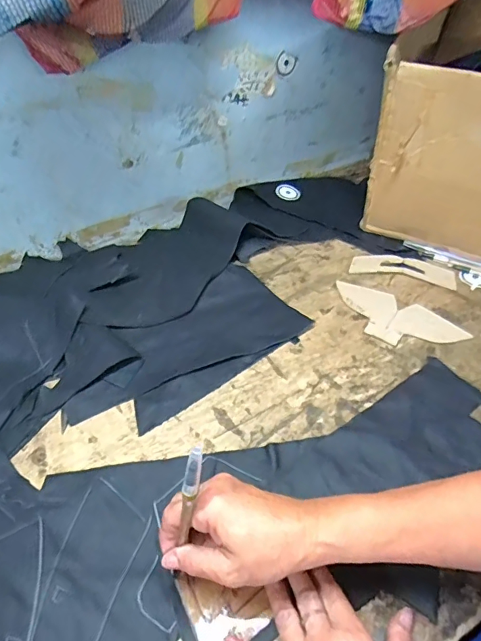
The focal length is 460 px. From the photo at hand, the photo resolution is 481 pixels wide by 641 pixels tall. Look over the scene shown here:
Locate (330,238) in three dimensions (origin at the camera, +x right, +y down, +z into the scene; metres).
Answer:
(0.133, -0.122, 0.681)

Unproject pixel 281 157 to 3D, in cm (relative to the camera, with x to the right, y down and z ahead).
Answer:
(6.8, -27.0, 76.6)

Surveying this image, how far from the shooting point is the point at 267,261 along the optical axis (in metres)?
0.653

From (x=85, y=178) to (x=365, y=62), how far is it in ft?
1.561

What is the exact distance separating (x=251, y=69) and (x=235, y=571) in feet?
2.025

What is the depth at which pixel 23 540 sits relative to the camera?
38.1 cm

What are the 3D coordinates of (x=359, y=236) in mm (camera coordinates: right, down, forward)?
(175, -125, 681)

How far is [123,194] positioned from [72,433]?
1.172ft

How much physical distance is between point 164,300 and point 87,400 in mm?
153

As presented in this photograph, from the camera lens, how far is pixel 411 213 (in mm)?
624

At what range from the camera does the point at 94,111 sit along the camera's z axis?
0.577 m

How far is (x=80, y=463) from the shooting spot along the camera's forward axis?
443 millimetres

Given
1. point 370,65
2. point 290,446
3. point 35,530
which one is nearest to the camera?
point 35,530

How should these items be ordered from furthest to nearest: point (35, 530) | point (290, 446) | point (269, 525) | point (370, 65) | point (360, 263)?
point (370, 65), point (360, 263), point (290, 446), point (35, 530), point (269, 525)

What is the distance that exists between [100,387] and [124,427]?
5.6cm

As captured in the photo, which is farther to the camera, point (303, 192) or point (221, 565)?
point (303, 192)

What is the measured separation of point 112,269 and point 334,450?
14.32 inches

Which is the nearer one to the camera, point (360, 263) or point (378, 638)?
point (378, 638)

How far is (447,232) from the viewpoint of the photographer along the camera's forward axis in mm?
619

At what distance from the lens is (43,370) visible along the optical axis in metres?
0.506

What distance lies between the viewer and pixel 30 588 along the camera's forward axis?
1.168 ft

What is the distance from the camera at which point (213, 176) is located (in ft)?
2.361

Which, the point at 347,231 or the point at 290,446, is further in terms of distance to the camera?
the point at 347,231
